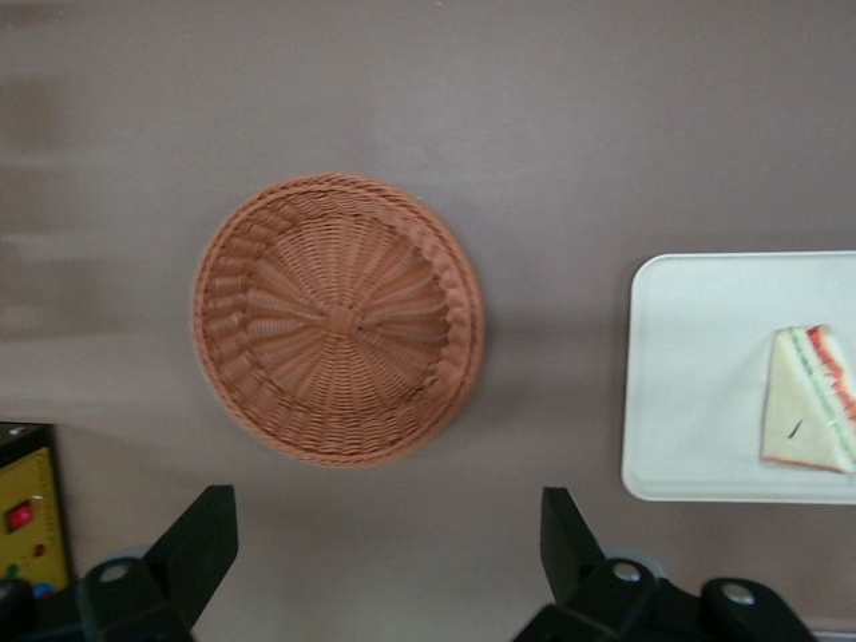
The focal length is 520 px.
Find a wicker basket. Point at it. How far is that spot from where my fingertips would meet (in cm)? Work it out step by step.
Where the fingertips would meet: at (393, 494), depth ≈ 16.3 cm
Wicker basket: at (340, 314), depth ≈ 54.7 cm
Ahead = object depth − fingertip depth = 54.7 − 16.3 = 38.4 cm
Right of the fingertips ≈ -8.4 cm
Down from the fingertips ≈ -6.6 cm
Distance = √(ahead² + right² + down²) = √(38.4² + (-8.4)² + (-6.6)²) = 39.9 cm
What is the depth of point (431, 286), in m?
0.532
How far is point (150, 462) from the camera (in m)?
0.619
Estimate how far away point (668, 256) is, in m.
0.516
